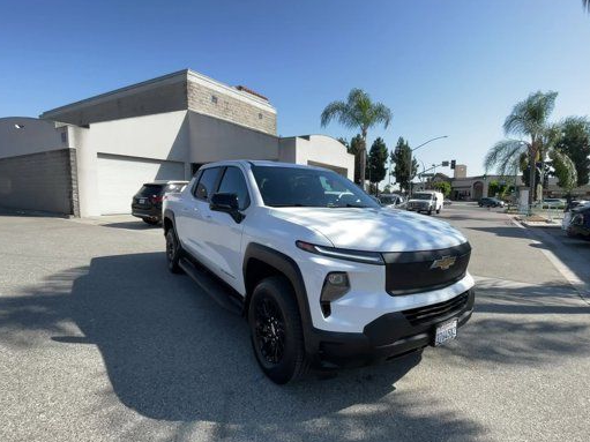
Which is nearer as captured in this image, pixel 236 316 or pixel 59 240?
pixel 236 316

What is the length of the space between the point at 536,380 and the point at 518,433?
89 cm

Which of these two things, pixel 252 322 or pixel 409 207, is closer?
pixel 252 322

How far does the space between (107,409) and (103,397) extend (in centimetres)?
17

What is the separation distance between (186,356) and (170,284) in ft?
8.36

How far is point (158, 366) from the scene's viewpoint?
3.25 meters

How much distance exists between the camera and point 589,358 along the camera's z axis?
345 centimetres

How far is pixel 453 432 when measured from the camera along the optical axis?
2401 millimetres

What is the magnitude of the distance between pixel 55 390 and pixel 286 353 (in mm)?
1782

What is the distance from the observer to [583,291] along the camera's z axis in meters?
5.93

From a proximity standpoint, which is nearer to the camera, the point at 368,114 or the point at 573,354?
the point at 573,354

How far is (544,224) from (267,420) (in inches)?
819

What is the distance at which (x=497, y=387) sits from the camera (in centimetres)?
294

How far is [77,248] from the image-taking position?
9.02m

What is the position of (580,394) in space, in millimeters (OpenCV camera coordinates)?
(2333, 1417, 2821)

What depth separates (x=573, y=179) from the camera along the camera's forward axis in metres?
29.1

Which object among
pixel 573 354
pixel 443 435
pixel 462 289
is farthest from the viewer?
pixel 573 354

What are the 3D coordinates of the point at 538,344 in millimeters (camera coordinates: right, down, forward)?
(2640, 1338, 3775)

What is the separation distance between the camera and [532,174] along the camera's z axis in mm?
25318

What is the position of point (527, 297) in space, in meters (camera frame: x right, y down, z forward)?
(3.68, 1.21, 5.55)

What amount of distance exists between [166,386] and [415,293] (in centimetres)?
205

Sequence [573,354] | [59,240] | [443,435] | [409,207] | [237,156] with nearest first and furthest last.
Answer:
[443,435], [573,354], [59,240], [237,156], [409,207]

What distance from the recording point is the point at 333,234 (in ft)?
8.58
